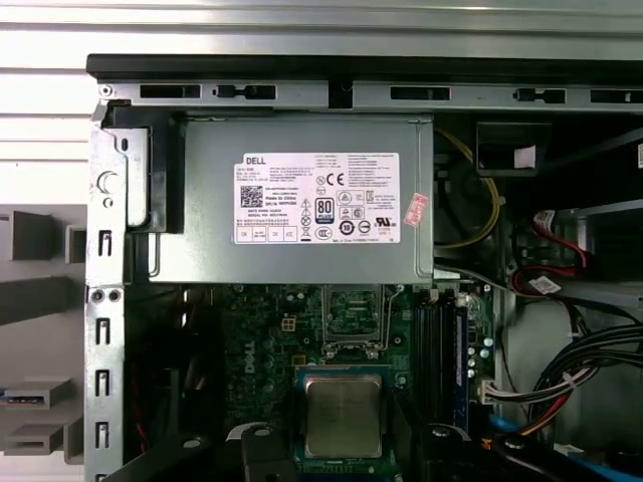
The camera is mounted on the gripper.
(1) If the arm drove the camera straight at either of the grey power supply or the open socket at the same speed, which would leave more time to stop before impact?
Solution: the open socket
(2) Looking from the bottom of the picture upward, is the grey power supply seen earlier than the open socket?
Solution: no
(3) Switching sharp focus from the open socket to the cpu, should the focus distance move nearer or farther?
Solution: nearer
